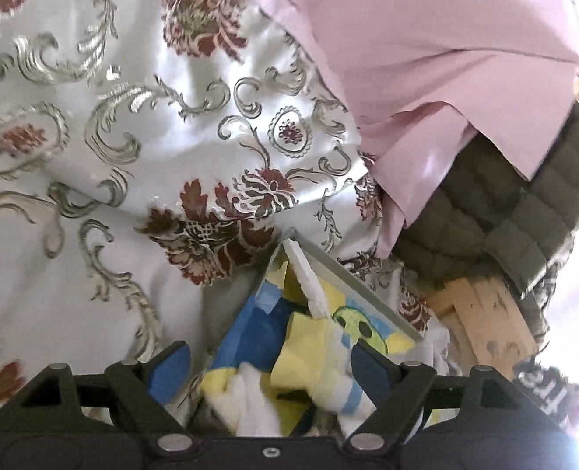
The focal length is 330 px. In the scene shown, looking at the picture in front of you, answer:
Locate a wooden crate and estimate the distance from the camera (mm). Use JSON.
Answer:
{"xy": [487, 318], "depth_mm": 554}

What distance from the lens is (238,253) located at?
0.360 m

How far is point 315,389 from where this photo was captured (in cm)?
22.6

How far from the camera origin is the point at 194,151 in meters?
0.290

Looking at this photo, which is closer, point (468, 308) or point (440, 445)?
point (440, 445)

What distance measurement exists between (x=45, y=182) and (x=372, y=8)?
777mm

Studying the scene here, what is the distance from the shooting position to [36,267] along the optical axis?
157 mm

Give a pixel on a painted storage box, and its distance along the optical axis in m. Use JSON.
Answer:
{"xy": [360, 294], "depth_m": 0.415}

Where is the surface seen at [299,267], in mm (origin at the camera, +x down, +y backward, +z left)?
(34, -335, -10)

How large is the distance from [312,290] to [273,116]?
214mm

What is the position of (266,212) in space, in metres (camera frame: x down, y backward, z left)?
(-0.023, -0.332, 0.023)

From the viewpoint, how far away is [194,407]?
19.0 centimetres

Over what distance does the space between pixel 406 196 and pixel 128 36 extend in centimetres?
52.2

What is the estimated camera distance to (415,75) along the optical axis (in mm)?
717

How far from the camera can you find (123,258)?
21.9 centimetres

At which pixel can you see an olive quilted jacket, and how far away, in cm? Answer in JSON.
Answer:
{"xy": [487, 213], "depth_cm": 61.5}

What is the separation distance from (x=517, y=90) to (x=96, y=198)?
0.816 m

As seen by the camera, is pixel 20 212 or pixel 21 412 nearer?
pixel 21 412

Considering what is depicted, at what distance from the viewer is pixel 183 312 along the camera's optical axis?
23.6cm

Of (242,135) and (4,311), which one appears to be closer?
(4,311)

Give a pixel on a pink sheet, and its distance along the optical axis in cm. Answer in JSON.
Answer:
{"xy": [421, 56], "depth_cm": 71.8}

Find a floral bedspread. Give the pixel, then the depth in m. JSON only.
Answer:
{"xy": [128, 152], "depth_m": 0.240}
